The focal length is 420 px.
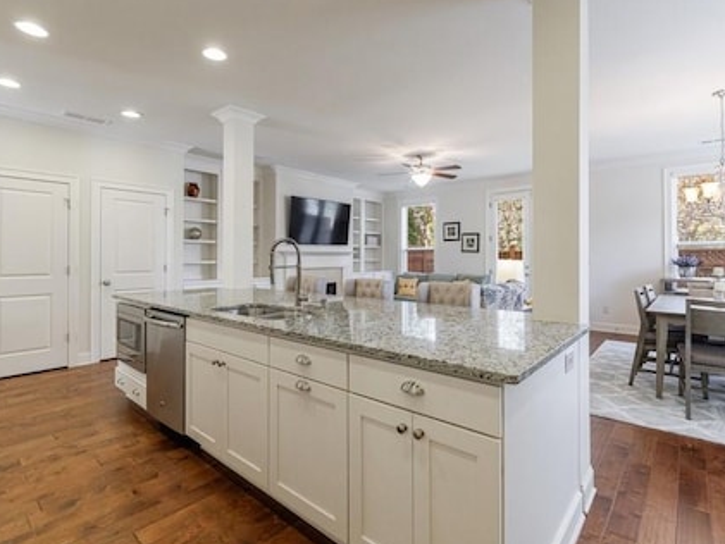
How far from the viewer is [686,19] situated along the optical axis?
7.75ft

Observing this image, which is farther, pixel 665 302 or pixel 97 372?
pixel 97 372

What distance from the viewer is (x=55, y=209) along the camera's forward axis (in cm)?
459

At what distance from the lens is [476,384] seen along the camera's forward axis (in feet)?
4.09

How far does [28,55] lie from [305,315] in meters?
2.78

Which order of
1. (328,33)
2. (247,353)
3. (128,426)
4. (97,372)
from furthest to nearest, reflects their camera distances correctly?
(97,372) → (128,426) → (328,33) → (247,353)

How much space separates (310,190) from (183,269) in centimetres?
256

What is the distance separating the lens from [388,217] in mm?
9174

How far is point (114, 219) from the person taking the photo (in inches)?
196

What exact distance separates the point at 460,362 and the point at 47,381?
179 inches

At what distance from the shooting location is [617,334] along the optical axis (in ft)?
19.9

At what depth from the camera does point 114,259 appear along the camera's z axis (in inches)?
197

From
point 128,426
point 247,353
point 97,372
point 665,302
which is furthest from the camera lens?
point 97,372

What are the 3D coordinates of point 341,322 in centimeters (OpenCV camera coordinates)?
(-9, 24, 210)

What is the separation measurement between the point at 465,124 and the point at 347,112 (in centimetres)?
135

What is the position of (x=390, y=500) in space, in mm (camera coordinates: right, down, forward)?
(103, 787, 1503)

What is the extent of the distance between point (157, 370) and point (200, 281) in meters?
3.53

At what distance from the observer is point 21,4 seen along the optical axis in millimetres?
2346

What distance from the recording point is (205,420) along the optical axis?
2.49m

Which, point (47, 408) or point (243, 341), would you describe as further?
point (47, 408)

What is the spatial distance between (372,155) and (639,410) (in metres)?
4.35

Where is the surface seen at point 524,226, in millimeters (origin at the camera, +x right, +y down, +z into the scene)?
(2911, -831, 7294)

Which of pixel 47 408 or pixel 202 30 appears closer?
pixel 202 30
